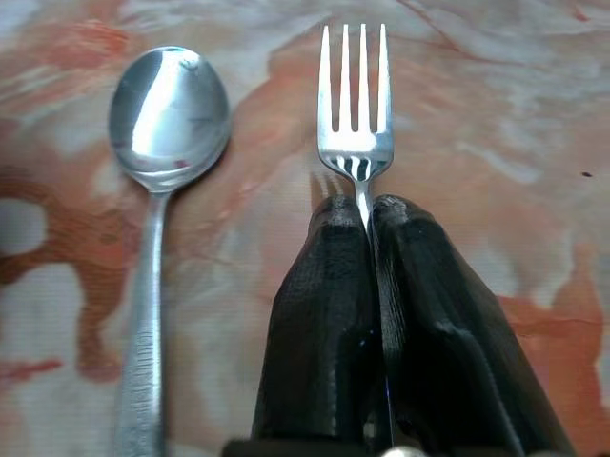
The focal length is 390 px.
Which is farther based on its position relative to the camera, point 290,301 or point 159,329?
point 159,329

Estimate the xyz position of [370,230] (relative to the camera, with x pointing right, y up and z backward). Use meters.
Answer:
(0.018, -0.002, -0.107)

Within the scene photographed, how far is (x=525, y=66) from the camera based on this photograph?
0.19m

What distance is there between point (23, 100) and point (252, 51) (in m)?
0.10

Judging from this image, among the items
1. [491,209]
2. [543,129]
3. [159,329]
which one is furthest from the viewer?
[543,129]

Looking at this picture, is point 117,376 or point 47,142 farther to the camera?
point 47,142

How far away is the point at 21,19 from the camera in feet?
0.63

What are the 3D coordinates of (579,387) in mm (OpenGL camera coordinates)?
(69, -41, -96)

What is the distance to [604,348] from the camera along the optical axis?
0.335 feet

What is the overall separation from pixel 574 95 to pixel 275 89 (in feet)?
0.45

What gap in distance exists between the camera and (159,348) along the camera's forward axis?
9.4 cm

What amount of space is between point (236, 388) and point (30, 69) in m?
0.17

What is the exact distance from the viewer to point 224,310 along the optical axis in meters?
0.10

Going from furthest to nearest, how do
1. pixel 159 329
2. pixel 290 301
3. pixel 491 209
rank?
pixel 491 209
pixel 159 329
pixel 290 301

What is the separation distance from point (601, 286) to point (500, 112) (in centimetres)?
8.5

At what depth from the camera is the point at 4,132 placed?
143mm

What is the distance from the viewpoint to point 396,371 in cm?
6.9

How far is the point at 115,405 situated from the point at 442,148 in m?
0.13

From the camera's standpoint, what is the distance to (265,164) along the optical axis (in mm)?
137

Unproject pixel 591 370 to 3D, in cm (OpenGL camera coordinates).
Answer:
(7.4, -3.8, -9.9)

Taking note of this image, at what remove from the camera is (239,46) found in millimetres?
187

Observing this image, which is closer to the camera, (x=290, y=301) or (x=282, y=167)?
(x=290, y=301)

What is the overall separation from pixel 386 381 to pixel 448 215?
0.07 meters
